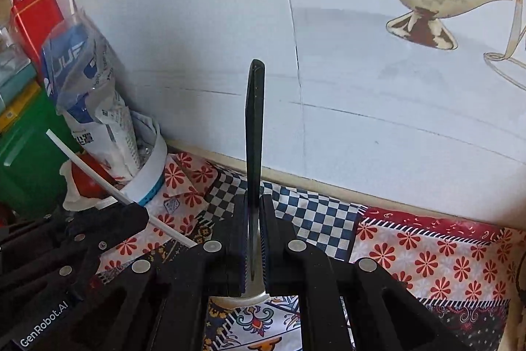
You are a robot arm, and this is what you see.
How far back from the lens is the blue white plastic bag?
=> 19.6 cm
